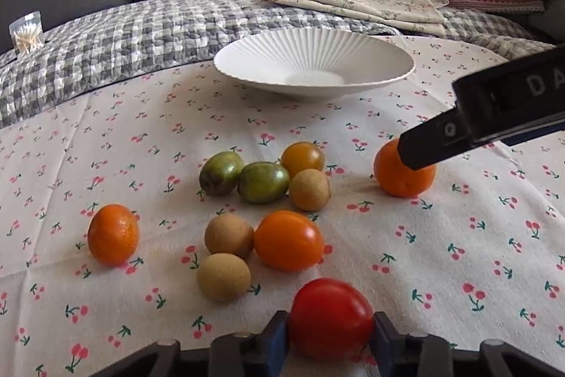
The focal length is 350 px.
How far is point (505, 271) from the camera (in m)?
0.195
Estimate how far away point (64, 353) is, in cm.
14.3
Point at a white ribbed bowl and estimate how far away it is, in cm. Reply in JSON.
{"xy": [301, 62], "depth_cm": 38.3}
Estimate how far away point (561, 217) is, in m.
0.233
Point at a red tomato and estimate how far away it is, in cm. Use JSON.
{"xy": [331, 323], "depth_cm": 13.0}
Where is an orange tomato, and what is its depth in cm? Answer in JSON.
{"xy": [288, 241], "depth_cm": 17.9}
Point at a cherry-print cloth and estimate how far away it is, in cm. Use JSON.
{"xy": [517, 247], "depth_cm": 21.0}
